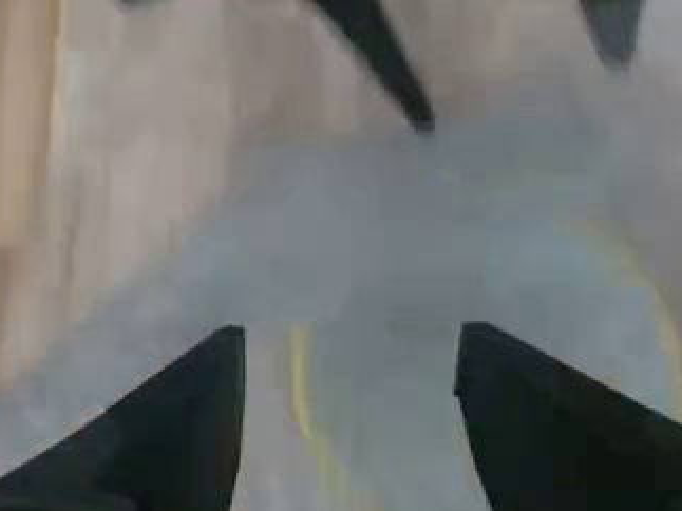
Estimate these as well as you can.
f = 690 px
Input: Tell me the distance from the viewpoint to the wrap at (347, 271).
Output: Looks like 294 mm.
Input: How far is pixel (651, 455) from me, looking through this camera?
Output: Around 68 mm.
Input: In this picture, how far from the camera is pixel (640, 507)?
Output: That's 64 mm.
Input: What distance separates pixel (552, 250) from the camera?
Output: The depth is 293 mm.
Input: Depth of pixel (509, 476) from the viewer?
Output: Depth: 90 mm.
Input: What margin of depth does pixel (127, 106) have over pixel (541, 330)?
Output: Pixel (127, 106) sits 63 mm further back.
